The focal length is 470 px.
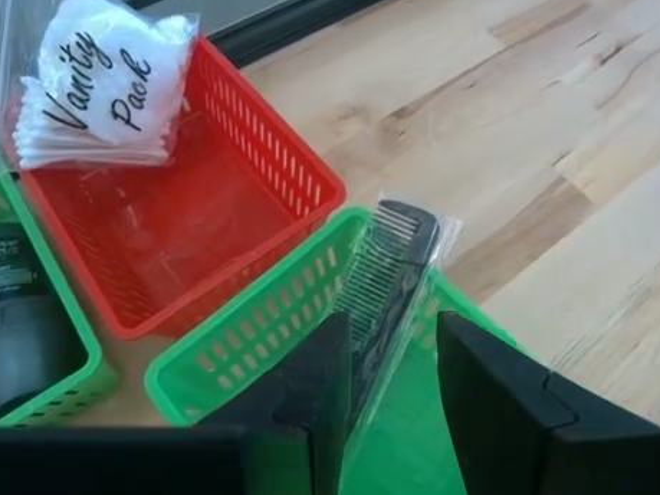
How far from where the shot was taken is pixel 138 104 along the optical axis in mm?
237

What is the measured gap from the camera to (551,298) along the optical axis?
0.804 feet

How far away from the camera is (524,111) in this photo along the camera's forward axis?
306mm

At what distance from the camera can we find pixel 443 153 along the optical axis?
29.2cm

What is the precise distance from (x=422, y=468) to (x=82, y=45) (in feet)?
0.794

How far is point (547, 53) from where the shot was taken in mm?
331

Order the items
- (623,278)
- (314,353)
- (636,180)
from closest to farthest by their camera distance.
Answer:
1. (314,353)
2. (623,278)
3. (636,180)

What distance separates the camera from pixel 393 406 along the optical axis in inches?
8.73

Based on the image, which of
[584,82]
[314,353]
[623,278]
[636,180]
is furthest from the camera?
[584,82]

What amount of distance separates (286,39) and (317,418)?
32.7 centimetres

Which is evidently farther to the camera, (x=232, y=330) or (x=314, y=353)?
(x=232, y=330)

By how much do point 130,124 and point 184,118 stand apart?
0.066m

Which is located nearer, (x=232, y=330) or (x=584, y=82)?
(x=232, y=330)

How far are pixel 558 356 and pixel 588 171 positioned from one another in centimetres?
12.4

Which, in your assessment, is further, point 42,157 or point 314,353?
point 42,157

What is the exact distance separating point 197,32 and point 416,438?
0.239m

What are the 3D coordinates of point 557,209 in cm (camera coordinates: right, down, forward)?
(13.6, -2.3, 27.0)

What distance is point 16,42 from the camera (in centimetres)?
19.9

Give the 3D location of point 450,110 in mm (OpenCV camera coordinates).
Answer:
(82, -92, 308)

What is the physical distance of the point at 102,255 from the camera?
9.22 inches

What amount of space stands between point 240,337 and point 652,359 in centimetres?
20.6

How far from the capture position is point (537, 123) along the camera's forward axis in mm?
301

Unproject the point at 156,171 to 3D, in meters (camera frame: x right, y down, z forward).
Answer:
(-0.104, -0.045, 0.286)
